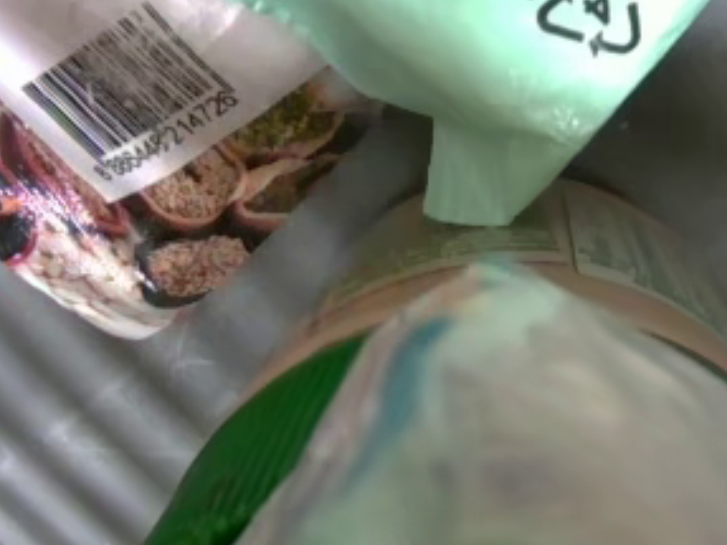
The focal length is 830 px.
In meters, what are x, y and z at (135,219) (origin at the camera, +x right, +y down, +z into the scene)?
(-0.030, -0.007, 0.119)

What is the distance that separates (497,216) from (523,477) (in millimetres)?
38

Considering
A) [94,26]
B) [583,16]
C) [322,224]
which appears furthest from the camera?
[322,224]

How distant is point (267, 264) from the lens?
139 millimetres

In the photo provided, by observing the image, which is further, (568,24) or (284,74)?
(284,74)

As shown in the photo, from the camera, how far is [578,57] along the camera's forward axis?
7.4 cm

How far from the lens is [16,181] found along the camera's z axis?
12.5 centimetres

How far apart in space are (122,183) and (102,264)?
2.1cm

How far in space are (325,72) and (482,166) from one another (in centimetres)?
2.4

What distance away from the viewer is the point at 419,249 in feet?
0.31

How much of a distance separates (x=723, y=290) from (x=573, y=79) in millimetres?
66

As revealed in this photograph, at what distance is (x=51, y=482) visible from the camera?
16.0cm

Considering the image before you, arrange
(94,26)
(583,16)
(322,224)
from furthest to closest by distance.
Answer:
(322,224) > (94,26) > (583,16)

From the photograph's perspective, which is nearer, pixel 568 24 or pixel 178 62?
pixel 568 24

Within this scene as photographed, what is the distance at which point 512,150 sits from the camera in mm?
84

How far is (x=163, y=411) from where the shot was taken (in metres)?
0.15

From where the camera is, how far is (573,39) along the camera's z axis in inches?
2.89

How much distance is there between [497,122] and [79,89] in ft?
0.17

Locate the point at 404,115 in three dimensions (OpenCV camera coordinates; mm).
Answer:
(7, -24, 127)

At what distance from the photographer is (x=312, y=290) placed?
13.9cm

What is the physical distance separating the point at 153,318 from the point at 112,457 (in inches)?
1.30

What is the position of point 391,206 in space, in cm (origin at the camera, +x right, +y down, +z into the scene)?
(0.5, -1.0, 13.2)
